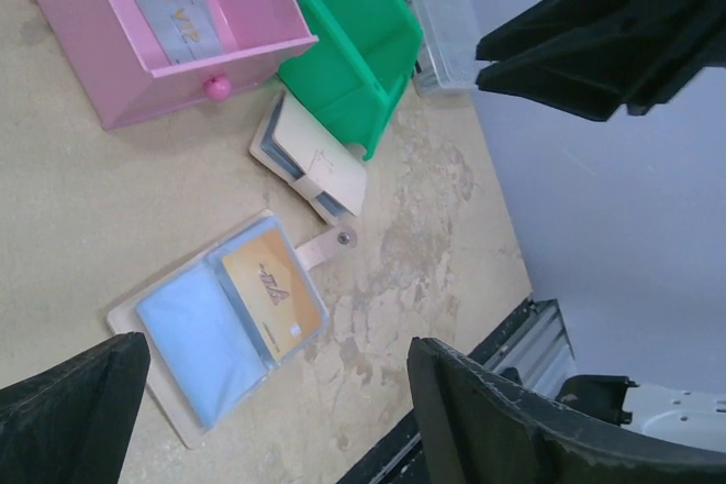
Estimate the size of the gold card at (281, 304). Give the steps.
Actual size ~ 8.5 cm
Opposite edges: (248, 242), (301, 341)
Size in the image = sqrt((301 - 248)**2 + (341 - 242)**2) = 112 px
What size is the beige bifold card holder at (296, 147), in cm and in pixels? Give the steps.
Actual size ~ 11.1 cm
Opposite edges: (265, 118), (360, 210)
Size in the image = sqrt((360 - 265)**2 + (210 - 118)**2) = 132 px
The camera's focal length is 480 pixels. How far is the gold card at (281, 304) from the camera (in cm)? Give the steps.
Distance = focal length * actual size / size in the image = 480 * 8.5 / 112 = 36.4 cm
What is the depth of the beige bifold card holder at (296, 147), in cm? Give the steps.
Distance = focal length * actual size / size in the image = 480 * 11.1 / 132 = 40.4 cm
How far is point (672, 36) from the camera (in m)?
0.235
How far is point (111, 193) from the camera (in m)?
0.302
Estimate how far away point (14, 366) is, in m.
0.250
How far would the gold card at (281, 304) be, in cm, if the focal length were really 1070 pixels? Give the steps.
Distance = focal length * actual size / size in the image = 1070 * 8.5 / 112 = 81.2 cm
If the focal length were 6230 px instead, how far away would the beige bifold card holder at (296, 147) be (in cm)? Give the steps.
Distance = focal length * actual size / size in the image = 6230 * 11.1 / 132 = 523.9 cm
